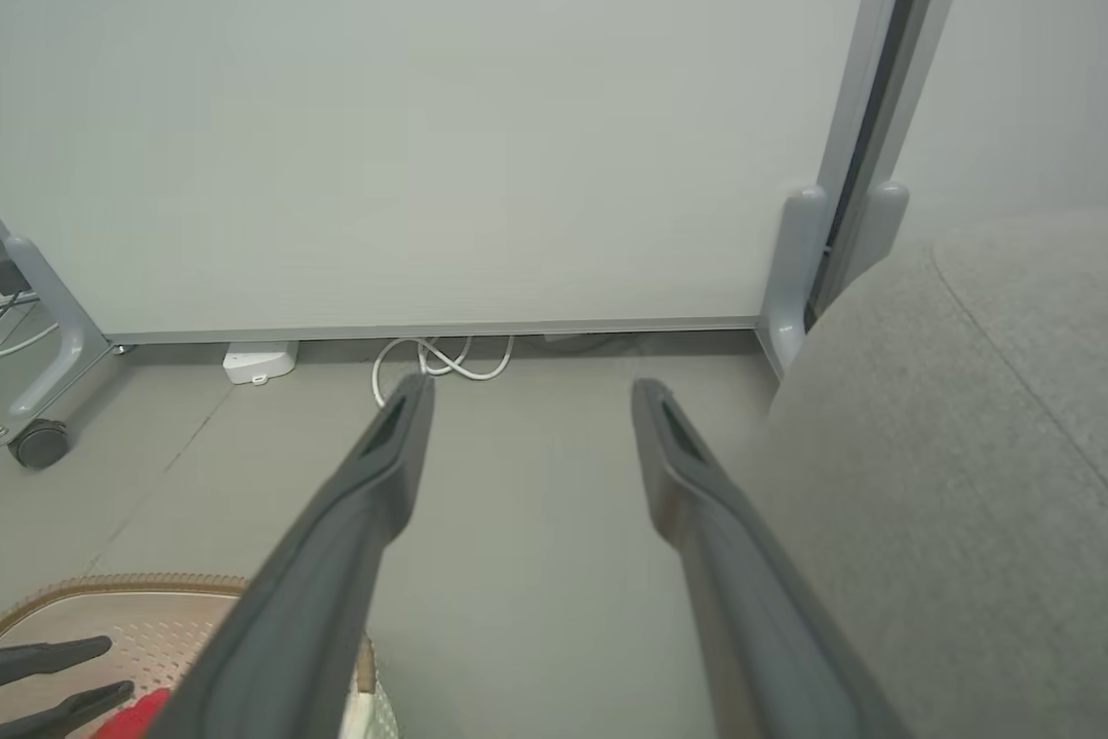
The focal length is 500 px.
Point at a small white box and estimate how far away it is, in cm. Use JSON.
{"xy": [262, 361], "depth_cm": 72.0}
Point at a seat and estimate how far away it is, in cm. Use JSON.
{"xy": [1012, 463], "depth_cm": 15.7}
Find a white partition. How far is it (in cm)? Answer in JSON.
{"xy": [396, 154], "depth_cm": 51.5}
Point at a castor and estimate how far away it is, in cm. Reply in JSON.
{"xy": [38, 443], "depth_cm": 62.0}
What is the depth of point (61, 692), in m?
0.34
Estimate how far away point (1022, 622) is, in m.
0.14
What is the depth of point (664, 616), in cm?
44.0
